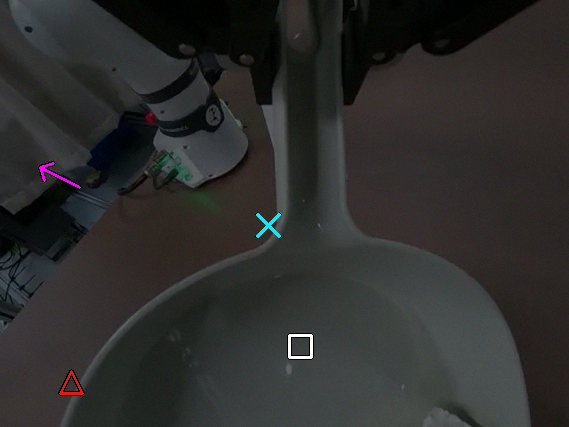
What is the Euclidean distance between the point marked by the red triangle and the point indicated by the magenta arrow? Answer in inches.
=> ~37.3 in
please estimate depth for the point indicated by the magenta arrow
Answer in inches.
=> ~47.0 in
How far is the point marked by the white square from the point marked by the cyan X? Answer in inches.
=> ~15.5 in
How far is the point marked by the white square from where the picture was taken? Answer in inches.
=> ~7.7 in
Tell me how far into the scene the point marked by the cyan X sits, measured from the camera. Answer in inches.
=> ~23.0 in
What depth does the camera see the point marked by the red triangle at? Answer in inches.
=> ~20.6 in
